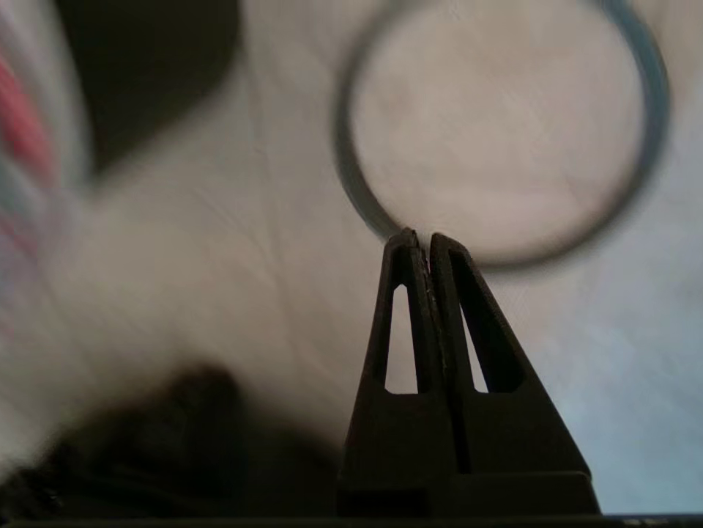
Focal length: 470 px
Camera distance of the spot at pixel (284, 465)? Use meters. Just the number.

0.549

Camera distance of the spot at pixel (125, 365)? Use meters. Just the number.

0.653

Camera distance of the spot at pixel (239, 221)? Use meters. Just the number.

0.476

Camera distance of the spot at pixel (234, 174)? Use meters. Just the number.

0.447

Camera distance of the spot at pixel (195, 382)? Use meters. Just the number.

0.566

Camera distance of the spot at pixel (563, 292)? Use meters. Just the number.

0.431

